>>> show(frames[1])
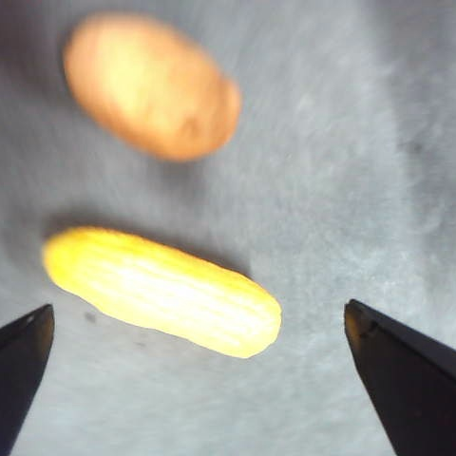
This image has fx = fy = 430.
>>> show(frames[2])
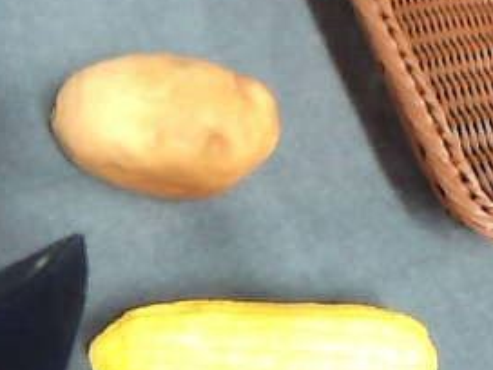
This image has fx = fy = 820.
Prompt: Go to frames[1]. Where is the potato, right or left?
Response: Left.

